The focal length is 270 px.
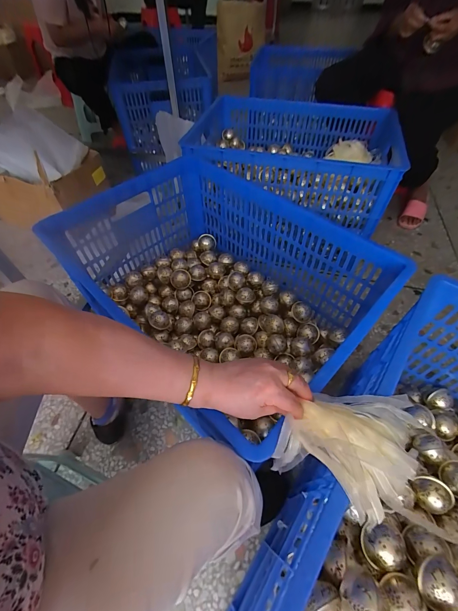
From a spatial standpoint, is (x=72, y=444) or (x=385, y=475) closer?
(x=385, y=475)

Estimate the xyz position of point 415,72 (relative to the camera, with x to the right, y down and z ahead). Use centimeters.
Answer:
(61.3, -76.5, 89.4)

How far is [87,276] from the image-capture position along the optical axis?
76.4 cm

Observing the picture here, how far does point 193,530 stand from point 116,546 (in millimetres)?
71

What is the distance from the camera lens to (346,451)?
1.025 feet

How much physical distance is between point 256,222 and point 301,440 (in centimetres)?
56.5

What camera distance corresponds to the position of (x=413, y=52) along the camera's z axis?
0.85 metres

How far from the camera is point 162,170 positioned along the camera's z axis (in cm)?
77.3

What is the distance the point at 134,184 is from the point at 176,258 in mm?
268

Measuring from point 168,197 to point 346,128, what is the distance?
2.426ft

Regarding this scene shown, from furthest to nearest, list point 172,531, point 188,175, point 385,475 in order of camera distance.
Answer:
point 188,175, point 385,475, point 172,531

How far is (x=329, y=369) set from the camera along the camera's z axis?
0.39 m

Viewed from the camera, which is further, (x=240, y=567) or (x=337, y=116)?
(x=337, y=116)

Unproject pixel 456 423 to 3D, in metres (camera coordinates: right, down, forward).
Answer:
(0.490, 0.255, 0.588)

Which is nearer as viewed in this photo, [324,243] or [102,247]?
[324,243]

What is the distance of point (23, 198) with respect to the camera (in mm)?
1143

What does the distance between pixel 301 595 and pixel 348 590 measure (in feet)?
0.55

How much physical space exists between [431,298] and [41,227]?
32.10 inches

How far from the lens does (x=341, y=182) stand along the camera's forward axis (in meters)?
0.79

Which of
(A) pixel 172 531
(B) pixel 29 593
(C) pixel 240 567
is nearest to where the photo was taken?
(B) pixel 29 593

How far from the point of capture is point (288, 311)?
2.645 ft

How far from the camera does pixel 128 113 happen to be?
57.96 inches

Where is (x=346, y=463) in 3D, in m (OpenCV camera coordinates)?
(0.134, 0.179, 0.308)
